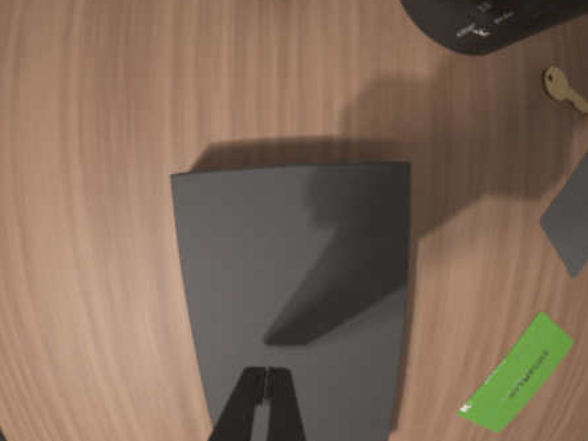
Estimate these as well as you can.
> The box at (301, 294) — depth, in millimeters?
137 mm
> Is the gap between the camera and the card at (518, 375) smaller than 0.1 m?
No
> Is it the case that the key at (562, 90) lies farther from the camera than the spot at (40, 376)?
No
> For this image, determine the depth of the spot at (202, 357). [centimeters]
14.3 cm
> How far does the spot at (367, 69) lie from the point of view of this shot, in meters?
0.145 m
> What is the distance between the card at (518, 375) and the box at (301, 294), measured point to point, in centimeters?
16.5 cm
